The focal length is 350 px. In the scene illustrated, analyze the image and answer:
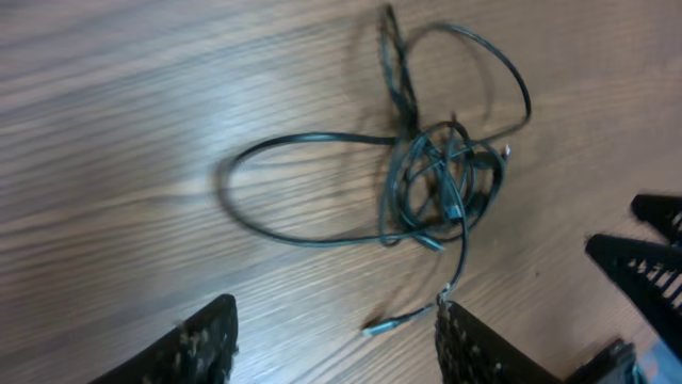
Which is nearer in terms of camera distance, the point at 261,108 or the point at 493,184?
the point at 261,108

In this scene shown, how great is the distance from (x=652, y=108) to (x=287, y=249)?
542mm

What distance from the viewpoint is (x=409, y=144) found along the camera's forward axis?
309 mm

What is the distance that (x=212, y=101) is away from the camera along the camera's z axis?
0.24 metres

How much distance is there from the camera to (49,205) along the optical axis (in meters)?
0.20

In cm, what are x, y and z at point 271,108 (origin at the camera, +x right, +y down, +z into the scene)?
(-5.2, -6.2, 25.3)

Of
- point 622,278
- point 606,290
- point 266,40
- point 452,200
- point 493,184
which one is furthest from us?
point 606,290

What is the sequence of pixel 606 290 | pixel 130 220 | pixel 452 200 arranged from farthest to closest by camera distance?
pixel 606 290, pixel 452 200, pixel 130 220

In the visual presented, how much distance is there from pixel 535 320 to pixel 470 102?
0.899 feet

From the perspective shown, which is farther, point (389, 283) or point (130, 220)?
point (389, 283)

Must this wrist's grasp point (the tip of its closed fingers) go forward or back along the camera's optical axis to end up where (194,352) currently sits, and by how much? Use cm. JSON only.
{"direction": "back", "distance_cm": 2.6}

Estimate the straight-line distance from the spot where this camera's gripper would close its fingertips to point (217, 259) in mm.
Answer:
177

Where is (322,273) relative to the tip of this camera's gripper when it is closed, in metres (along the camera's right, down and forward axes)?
(-0.015, 0.033, 0.189)

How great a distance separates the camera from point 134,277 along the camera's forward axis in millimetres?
226

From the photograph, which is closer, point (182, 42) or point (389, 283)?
point (182, 42)

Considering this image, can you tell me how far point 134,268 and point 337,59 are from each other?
20.8 cm

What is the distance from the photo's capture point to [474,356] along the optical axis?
0.07 metres

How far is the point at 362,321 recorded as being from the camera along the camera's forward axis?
30.6cm

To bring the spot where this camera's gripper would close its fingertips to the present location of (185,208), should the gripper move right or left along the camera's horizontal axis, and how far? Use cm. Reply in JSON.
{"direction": "left", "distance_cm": 10.6}

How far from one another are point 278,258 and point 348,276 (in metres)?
0.07

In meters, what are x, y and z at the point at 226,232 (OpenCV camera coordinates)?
(-0.083, 0.028, 0.248)

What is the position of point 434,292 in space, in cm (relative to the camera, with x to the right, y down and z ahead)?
(9.0, 9.8, 33.9)

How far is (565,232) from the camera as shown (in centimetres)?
41.9

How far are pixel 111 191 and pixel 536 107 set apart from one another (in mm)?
402

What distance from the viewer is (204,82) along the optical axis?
0.23 meters

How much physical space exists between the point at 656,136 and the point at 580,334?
0.990 feet

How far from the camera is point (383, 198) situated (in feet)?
0.99
